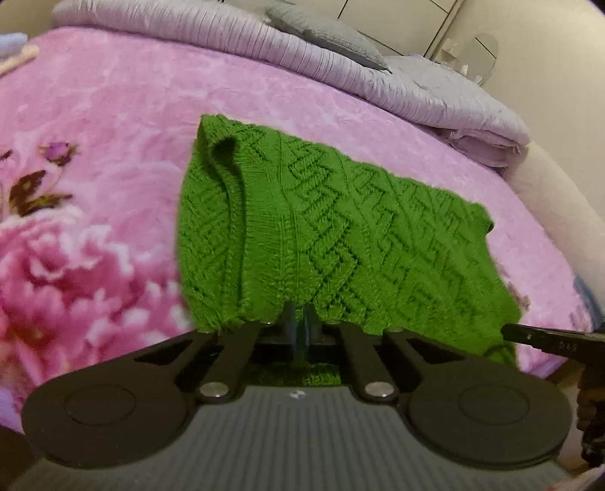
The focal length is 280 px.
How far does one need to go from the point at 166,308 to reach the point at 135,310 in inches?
0.76

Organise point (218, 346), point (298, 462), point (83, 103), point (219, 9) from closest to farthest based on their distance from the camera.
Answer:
point (298, 462), point (218, 346), point (83, 103), point (219, 9)

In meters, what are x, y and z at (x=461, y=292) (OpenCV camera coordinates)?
(0.156, 0.050, 0.243)

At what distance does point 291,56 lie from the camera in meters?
0.657

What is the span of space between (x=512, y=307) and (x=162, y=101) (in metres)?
0.536

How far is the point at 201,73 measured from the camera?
1.529 feet

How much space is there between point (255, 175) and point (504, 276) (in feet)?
1.446

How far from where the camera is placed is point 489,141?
925mm

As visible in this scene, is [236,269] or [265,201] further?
[265,201]

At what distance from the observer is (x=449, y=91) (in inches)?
34.15

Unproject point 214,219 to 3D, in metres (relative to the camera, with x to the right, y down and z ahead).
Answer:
(-0.064, -0.017, 0.200)

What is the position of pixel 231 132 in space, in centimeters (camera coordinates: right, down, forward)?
(-6.6, -10.3, 24.5)

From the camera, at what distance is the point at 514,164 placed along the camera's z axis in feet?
3.254

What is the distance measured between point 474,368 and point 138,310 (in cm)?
16.2

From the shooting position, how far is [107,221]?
166mm

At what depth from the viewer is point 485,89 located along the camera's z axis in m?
1.301

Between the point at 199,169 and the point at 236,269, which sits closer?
the point at 236,269

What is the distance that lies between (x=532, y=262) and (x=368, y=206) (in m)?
0.576

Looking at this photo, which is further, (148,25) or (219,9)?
(219,9)

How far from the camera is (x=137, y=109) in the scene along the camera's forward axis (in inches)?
11.51

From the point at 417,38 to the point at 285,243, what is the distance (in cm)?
231.9

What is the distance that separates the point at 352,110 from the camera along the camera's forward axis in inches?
25.55

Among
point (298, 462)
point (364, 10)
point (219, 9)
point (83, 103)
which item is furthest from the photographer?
point (364, 10)
